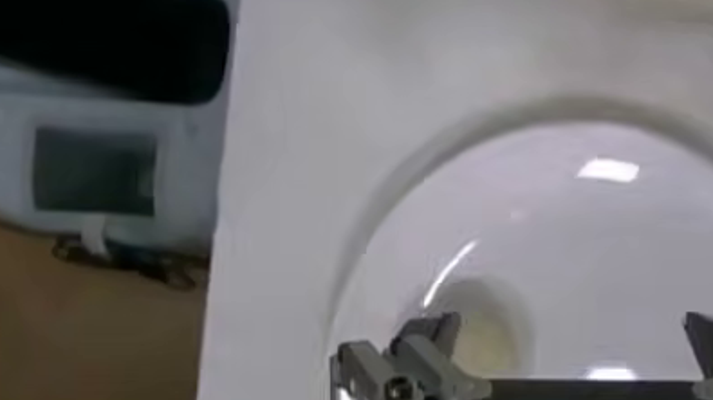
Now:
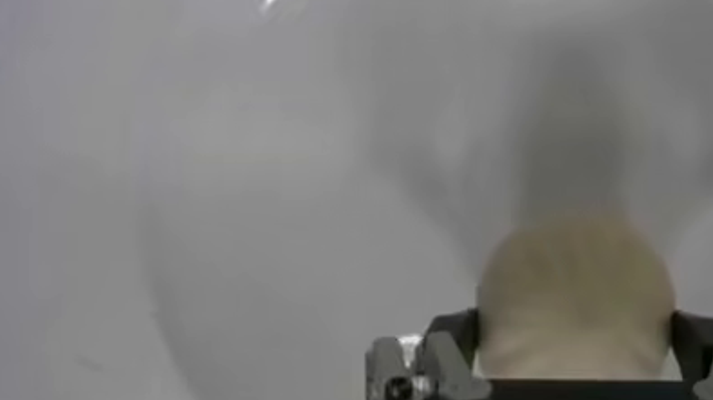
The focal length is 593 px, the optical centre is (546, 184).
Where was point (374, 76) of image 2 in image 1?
[501, 280]
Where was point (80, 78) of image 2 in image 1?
[288, 255]
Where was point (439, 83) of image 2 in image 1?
[546, 290]
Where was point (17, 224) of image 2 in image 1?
[226, 358]
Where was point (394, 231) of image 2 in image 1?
hidden
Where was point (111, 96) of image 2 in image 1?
[308, 271]
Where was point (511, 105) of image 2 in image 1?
[596, 311]
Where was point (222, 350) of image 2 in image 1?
out of view
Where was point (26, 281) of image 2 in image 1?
out of view
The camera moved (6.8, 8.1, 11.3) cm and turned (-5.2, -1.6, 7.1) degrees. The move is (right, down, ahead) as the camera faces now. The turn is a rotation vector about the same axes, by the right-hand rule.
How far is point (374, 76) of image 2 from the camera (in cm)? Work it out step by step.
Match in image 1: (501, 280)
Lens distortion: small
With the camera's turn undone = (501, 280) rotated by (5.2, 1.6, -7.1) degrees = (527, 229)
Disparity in x = 527 - 374 = 153 px
Pixels from centre = 527 - 546 = -19 px
Depth = (focal length * move right - pixels from centre * move ahead) / disparity = (593 * 6.8 - (-19) * 11.3) / 153 = (4032.4 - (-214.7)) / 153 = 4247.1 / 153 = 27.8 cm
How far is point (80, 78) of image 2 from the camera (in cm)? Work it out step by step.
Match in image 1: (288, 255)
Lens distortion: small
With the camera's turn undone = (288, 255) rotated by (5.2, 1.6, -7.1) degrees = (317, 230)
Disparity in x = 317 - 80 = 237 px
Pixels from centre = 317 - 546 = -229 px
Depth = (focal length * move right - pixels from centre * move ahead) / disparity = (593 * 6.8 - (-229) * 11.3) / 237 = (4032.4 - (-2587.7)) / 237 = 6620.1 / 237 = 27.9 cm
